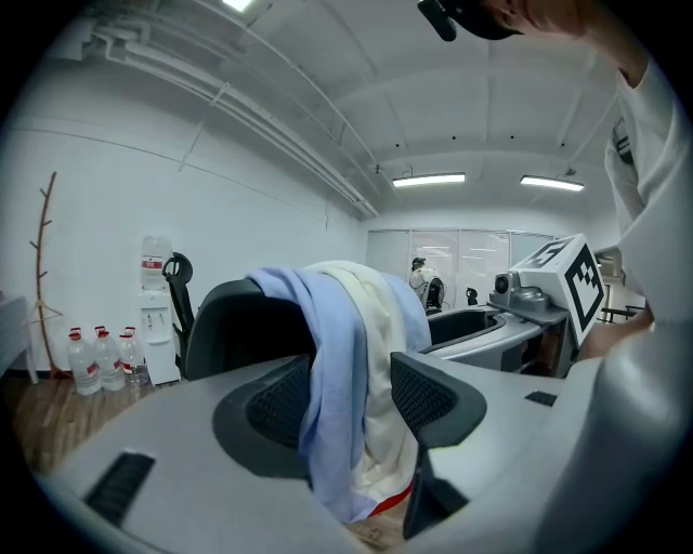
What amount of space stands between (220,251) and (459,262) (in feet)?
13.010

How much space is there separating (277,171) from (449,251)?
3.452 m

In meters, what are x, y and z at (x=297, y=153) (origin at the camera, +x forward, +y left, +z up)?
(1.771, 0.655, 1.581)

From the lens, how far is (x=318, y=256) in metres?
2.936

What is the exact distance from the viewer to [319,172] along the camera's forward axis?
7.299ft

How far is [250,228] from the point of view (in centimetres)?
183.1

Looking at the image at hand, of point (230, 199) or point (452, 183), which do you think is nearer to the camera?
point (230, 199)

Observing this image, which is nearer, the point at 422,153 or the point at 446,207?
the point at 422,153

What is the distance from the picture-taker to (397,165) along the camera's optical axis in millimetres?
2935

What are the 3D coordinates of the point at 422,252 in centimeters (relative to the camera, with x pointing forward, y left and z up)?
(335.2, -162.4, 49.3)

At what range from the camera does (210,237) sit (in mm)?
1431

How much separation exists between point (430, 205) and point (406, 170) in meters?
0.924

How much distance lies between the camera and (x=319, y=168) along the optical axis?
213.7 cm

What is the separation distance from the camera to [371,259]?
13.003ft

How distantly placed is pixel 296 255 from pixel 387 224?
2.357 metres

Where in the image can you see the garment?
(338, 379)

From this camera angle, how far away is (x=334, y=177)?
2.423m

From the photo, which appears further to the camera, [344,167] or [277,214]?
[344,167]
